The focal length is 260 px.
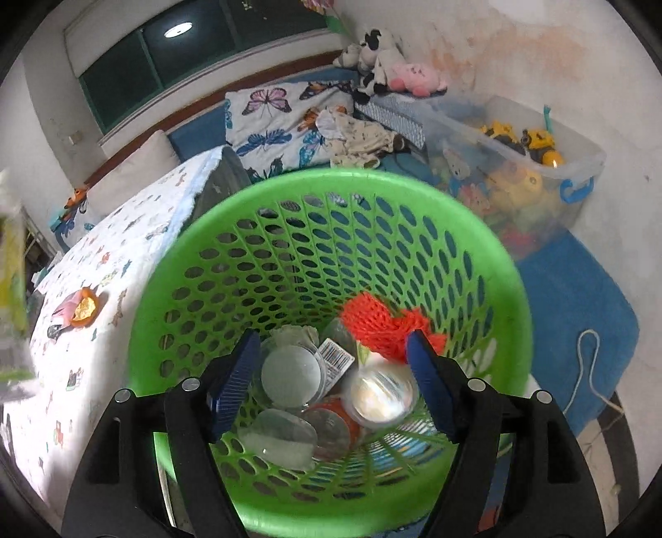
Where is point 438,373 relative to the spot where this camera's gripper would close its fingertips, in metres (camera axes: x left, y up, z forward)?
(-0.037, -0.002, -0.049)

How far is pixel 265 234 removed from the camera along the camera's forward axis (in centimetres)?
25.4

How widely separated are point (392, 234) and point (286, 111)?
0.984 metres

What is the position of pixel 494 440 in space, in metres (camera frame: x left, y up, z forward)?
(-0.042, -0.046, 0.045)

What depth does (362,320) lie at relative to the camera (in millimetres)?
266

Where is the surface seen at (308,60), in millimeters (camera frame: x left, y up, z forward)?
(141, 1198, 1124)

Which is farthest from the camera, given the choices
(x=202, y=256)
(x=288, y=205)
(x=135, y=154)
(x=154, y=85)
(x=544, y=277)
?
(x=154, y=85)

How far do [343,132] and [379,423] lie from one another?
958mm

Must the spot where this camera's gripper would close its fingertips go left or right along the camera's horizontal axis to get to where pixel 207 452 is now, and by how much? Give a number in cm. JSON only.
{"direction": "left", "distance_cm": 3.2}

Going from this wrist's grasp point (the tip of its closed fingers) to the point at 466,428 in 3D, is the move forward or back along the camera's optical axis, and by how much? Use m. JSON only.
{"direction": "back", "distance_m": 0.074}

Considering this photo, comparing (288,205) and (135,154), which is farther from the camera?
(135,154)

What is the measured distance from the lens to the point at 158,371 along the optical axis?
13.9 centimetres

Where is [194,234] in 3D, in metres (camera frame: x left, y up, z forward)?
(0.124, 0.028, 0.204)

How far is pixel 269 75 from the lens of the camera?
3.711 ft

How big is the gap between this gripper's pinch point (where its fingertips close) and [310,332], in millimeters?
185

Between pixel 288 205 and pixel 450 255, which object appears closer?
pixel 450 255

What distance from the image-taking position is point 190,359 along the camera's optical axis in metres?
0.184

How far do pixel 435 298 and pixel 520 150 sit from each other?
16.10 inches

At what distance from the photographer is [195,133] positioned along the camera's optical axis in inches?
39.13

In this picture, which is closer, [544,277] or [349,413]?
[349,413]

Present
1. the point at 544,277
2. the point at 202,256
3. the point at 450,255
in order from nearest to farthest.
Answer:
the point at 450,255 → the point at 202,256 → the point at 544,277

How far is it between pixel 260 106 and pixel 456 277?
1.099 metres

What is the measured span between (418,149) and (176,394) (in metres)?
0.876

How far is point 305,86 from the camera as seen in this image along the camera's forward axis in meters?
0.934

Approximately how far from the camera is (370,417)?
19.7 centimetres

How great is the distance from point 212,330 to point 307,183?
17.0 cm

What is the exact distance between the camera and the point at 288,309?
0.329m
